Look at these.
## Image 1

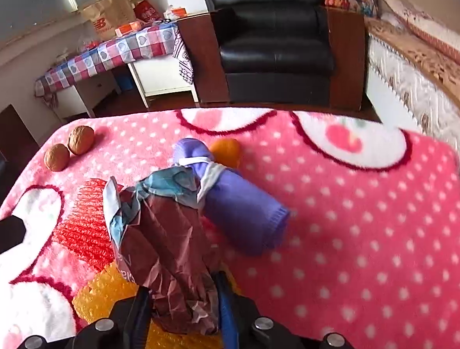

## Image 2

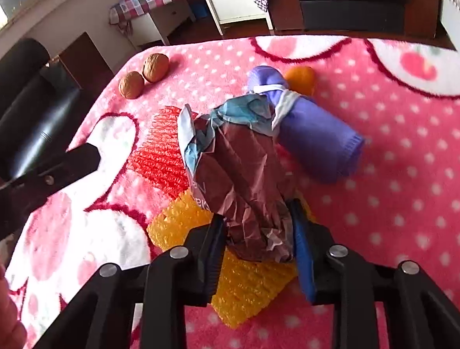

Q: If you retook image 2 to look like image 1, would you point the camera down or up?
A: up
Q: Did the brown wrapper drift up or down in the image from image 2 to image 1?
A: down
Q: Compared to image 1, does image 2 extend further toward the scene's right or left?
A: left
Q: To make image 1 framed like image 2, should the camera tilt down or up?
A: down
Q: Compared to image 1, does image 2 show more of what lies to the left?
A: yes
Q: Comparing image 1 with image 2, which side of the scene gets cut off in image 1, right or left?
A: left
